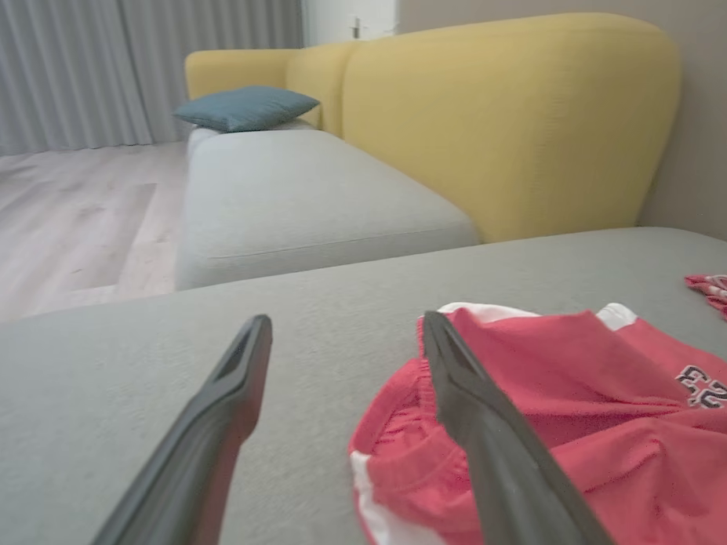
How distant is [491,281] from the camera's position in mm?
435

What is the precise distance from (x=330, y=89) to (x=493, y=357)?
1649mm

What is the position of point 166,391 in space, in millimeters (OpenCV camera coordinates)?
(-153, 92, 284)

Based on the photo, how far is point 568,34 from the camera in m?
0.622

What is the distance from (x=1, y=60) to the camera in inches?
106.04

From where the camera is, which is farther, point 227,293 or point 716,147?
point 716,147

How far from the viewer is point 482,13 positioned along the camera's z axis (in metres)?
1.199

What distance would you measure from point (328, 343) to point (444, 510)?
18.5 centimetres

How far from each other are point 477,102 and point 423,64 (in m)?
0.274

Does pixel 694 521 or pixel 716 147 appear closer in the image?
pixel 694 521

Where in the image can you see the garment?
(596, 417)

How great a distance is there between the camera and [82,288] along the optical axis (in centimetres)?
114.0

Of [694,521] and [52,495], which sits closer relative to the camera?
[694,521]

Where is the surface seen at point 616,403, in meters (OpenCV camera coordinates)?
(0.159, 0.082, 0.240)

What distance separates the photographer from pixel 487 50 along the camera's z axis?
76.7 cm

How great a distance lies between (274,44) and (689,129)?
3402mm

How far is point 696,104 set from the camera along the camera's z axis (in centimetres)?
69.4

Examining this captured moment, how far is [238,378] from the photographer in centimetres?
7.9
